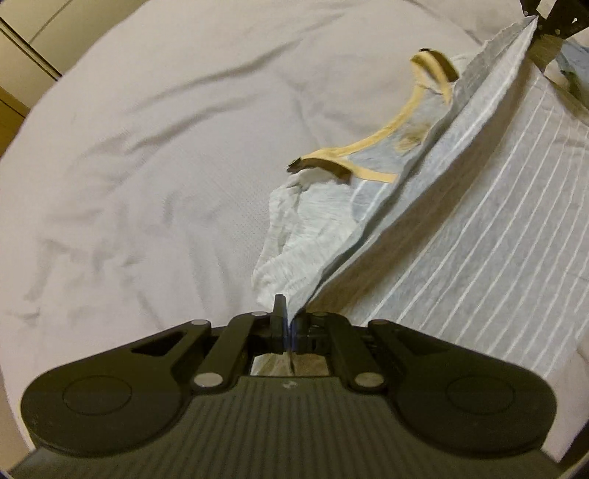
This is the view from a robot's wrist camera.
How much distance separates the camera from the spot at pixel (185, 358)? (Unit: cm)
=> It's 7 cm away.
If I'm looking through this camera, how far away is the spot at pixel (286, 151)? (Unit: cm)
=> I'd estimate 28 cm.
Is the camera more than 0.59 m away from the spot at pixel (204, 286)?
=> no
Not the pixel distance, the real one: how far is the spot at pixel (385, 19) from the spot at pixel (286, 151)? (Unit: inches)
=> It comes to 11 in.
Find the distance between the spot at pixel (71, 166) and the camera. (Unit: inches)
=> Close to 14 in.
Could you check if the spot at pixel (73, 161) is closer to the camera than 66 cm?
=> yes
